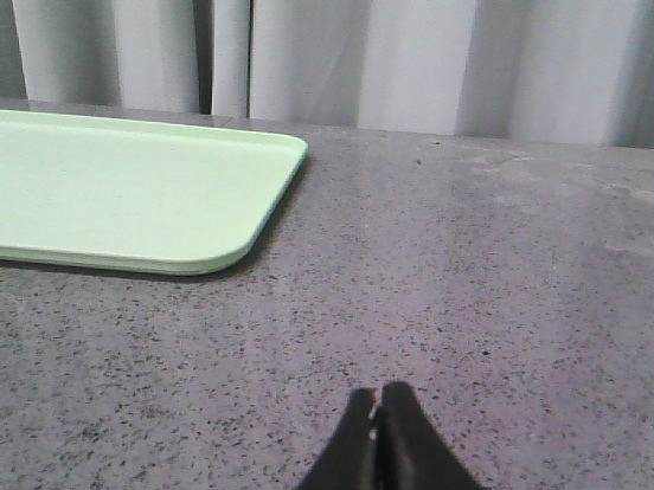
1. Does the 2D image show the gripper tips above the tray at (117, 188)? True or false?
False.
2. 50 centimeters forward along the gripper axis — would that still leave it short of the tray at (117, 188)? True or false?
false
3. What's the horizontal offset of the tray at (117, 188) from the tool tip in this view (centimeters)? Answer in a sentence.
Relative to the jaws, the side-to-side position of the tray at (117, 188) is 18.9 centimeters left.
